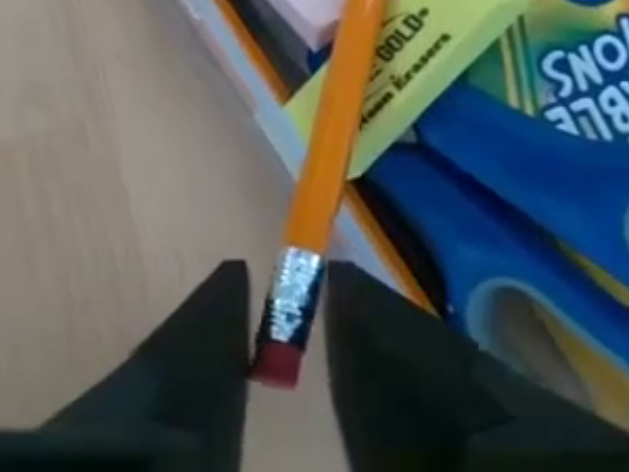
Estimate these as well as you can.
Operator: How far off is the spot at (452, 49) from whoever took this picture (inches)? Return JSON.
Robot: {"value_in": 5.0}
Operator: Depth of the yellow eraser at (416, 53) from the viewer (inches)? Return JSON.
Robot: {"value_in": 5.1}
Operator: For the spot at (141, 176) and the spot at (575, 260), which is farther from the camera? Return JSON.
Robot: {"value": "spot at (141, 176)"}
Operator: I'd like the distance from the camera to the spot at (477, 374). [inches] Return JSON.
Robot: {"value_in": 3.0}
Operator: Can you tell how far the spot at (53, 134) is from the camera (inches)? Return JSON.
Robot: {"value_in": 6.0}
Operator: Give me the depth of the spot at (473, 297). [inches] Return JSON.
Robot: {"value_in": 5.6}
Operator: distance camera the spot at (324, 159)
[inches] Return JSON.
Robot: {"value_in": 4.2}
Operator: What distance is there between the spot at (53, 134) and the yellow eraser at (416, 53) (inches)? Return JSON.
Robot: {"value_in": 3.3}
